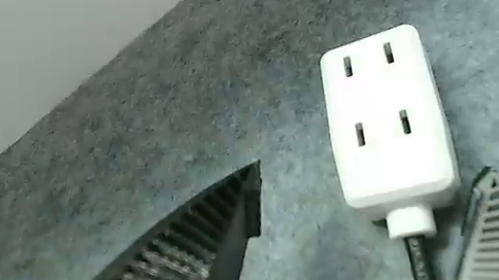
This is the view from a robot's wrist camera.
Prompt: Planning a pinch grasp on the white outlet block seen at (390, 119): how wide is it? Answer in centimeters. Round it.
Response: 3 cm

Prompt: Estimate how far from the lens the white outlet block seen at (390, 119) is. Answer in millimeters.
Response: 113 mm

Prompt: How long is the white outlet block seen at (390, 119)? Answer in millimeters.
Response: 53 mm

